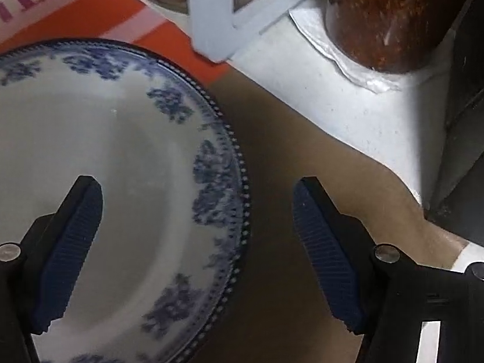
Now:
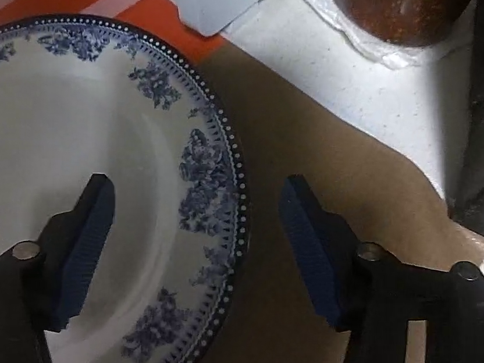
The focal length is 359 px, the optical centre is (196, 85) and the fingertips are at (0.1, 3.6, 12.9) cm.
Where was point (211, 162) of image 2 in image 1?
[220, 168]
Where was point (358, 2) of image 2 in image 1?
[347, 34]
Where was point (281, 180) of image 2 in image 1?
[294, 182]
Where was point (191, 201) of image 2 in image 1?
[203, 200]
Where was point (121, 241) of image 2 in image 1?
[136, 234]
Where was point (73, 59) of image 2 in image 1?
[96, 78]
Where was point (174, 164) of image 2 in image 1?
[187, 169]
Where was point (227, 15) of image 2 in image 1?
[232, 44]
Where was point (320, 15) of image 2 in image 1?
[313, 46]
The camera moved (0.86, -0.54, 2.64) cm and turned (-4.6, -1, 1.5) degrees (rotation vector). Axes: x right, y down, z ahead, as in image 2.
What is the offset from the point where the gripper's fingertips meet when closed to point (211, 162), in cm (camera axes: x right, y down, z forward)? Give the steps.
In image 1: (220, 168)
Lens distortion: small
Without the rotation = (220, 168) rotated by (4.6, 1, -1.5) degrees = (228, 137)
Disparity in y = 137 - 162 = -25 px
Pixels from centre = 137 - 85 = 52 px
Depth = (focal length · move down - pixels from centre · move ahead) / disparity = (359 · (-0.54) - 52 · 2.64) / (-25) = (-193.86 - 137.28) / (-25) = -331.14 / (-25) = 13.2 cm
Right of the camera = (x - centre x) · depth / focal length = (211 - 196) · 13.2 / 359 = 0.6 cm
Down from the camera = (y - centre y) · depth / focal length = (162 - 85) · 13.2 / 359 = 2.8 cm
From the fingertips = (right, down, depth) - fingertips = (0.6, 2.8, 13.2) - (0.1, 3.6, 12.9) = (0.5, -0.8, 0.3) cm
Between the fingers? yes
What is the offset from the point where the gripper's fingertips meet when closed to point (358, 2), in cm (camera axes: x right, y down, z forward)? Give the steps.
In image 1: (347, 34)
Lens distortion: too large to triangulate
Estimated depth ≈ 17.6 cm
Right of the camera ≈ 8.7 cm
Down from the camera ≈ -4.5 cm
From the fingertips = (right, down, depth) - fingertips = (8.7, -4.5, 17.6) - (0.1, 3.6, 12.9) = (8.6, -8.1, 4.7) cm
Between the fingers? no
